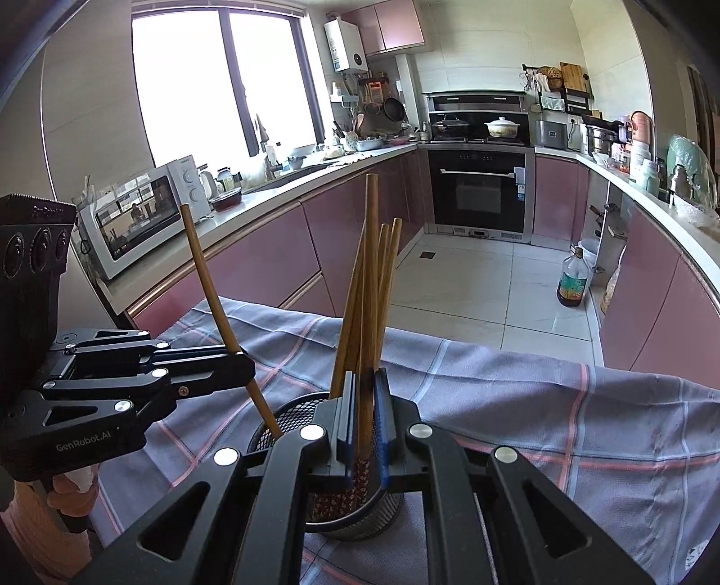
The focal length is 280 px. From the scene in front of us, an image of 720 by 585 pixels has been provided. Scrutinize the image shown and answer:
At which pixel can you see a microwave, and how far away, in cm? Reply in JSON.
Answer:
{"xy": [139, 216], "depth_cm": 62.0}

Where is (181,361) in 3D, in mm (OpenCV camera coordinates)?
(-86, 24, 110)

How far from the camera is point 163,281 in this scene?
23.07 inches

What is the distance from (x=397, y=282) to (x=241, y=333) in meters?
1.466

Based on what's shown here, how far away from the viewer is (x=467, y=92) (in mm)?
1694

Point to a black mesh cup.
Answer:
(288,416)

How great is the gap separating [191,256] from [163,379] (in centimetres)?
68.8

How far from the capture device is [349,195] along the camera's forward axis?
1.253 metres

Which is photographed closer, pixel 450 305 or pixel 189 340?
pixel 189 340

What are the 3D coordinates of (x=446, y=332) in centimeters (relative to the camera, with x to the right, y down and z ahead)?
(43.2, 10.6, 135.4)

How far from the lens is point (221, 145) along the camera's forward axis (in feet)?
4.044

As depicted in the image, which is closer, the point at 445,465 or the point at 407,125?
the point at 445,465

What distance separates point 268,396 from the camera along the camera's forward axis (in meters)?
0.294

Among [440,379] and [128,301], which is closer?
[440,379]

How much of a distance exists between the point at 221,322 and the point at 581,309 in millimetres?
1754

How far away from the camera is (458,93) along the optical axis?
1.741m

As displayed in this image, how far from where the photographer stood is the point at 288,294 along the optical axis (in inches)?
39.95

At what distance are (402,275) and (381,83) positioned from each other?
1.890 metres

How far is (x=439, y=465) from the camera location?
0.208 feet
